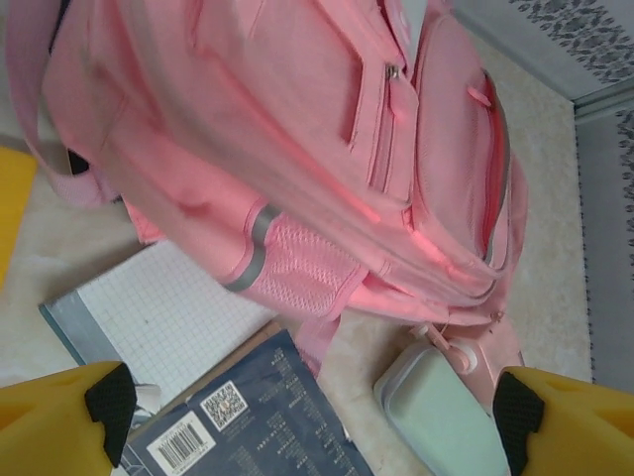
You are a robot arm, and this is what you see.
pixel (x=86, y=257) to pixel (x=250, y=247) straight line (meters) = 0.12
viewer distance to pixel (x=526, y=266) (meters) = 0.53
closer to viewer pixel (x=250, y=247) vs pixel (x=347, y=274) = pixel (x=250, y=247)
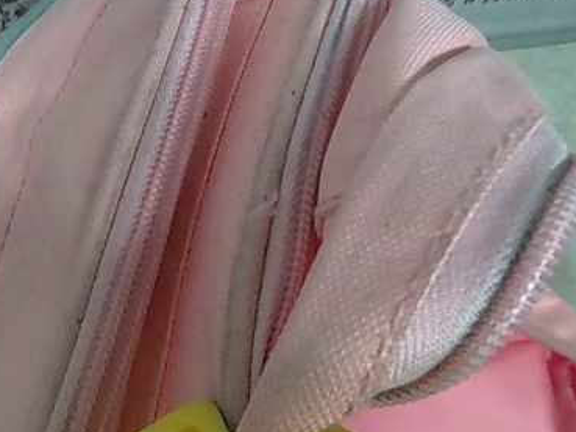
pixel (x=453, y=92) to pixel (x=420, y=325) straight line (meters) = 0.03
viewer distance to pixel (x=447, y=128) (meters) = 0.07
closer to viewer pixel (x=319, y=27) vs pixel (x=420, y=325) = pixel (x=420, y=325)
